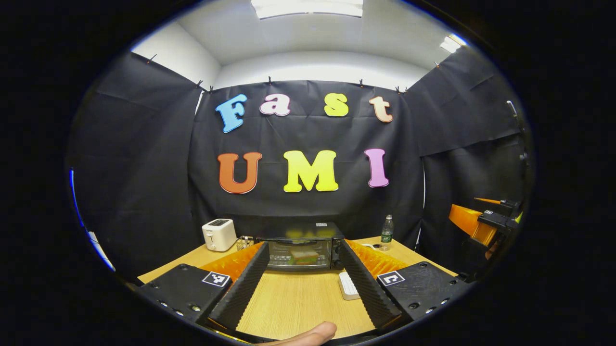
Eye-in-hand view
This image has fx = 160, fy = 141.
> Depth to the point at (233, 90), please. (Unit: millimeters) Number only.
945
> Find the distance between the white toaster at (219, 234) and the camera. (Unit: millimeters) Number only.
583
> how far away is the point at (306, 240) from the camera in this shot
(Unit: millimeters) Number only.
459
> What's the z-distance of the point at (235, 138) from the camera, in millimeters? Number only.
924
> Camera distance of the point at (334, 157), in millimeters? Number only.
952
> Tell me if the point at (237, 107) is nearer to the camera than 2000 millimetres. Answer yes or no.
Yes
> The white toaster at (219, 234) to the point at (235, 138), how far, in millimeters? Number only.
689
